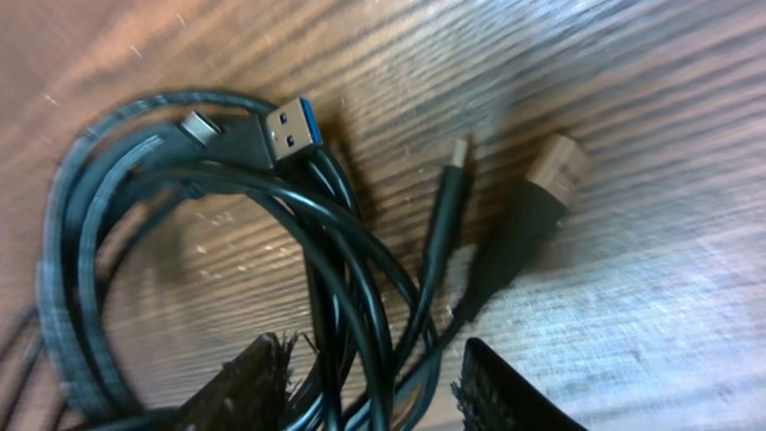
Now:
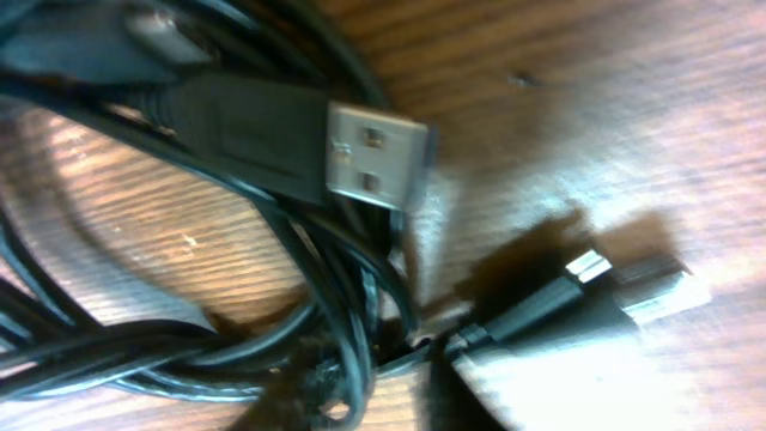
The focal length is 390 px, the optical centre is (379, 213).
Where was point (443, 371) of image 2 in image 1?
on the gripper
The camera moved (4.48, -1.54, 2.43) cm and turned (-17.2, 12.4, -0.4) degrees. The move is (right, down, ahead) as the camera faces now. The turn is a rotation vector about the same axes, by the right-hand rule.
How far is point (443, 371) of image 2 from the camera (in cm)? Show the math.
Match in image 1: it moves with the camera, so can't triangulate
Depth by eye ≈ 8.7 cm
